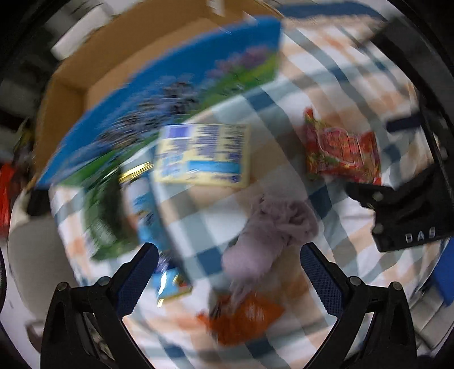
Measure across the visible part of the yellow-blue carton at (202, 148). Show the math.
Actual size ≈ 7.3 cm
Endpoints: (200, 185), (205, 123)
Apparent size = √((205 - 200)² + (185 - 123)²) = 62 px
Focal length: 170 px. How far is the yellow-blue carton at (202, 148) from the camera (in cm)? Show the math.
Distance from the camera = focal length × actual size / apparent size = 170 × 7.3 / 62 = 20.0 cm
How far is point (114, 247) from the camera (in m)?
0.178
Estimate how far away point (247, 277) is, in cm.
15.9
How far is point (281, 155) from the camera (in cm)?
18.6
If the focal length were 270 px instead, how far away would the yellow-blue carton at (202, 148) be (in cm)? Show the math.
Distance from the camera = focal length × actual size / apparent size = 270 × 7.3 / 62 = 31.8 cm
